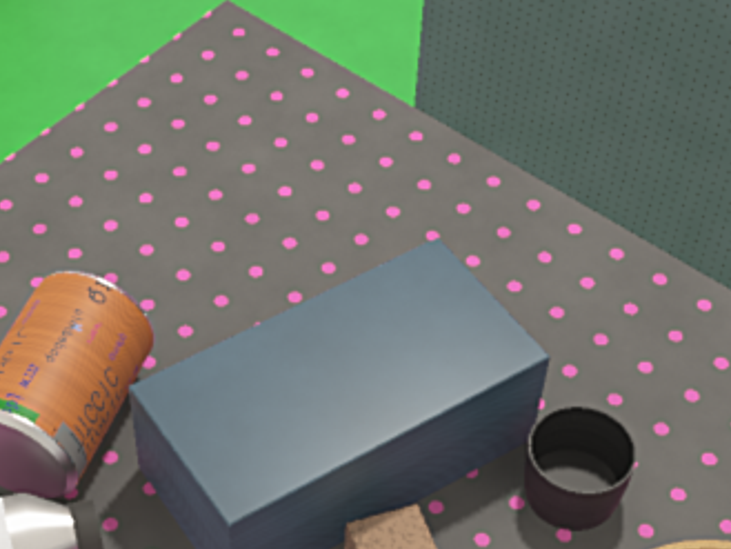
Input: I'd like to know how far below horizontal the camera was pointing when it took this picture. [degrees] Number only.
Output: 48
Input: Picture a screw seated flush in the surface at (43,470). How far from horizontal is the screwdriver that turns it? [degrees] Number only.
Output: 0
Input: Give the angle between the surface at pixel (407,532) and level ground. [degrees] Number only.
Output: 0
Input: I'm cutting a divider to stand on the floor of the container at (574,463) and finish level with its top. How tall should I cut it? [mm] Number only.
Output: 37
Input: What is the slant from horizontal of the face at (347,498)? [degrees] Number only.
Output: 90
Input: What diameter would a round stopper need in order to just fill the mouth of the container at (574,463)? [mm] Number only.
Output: 55
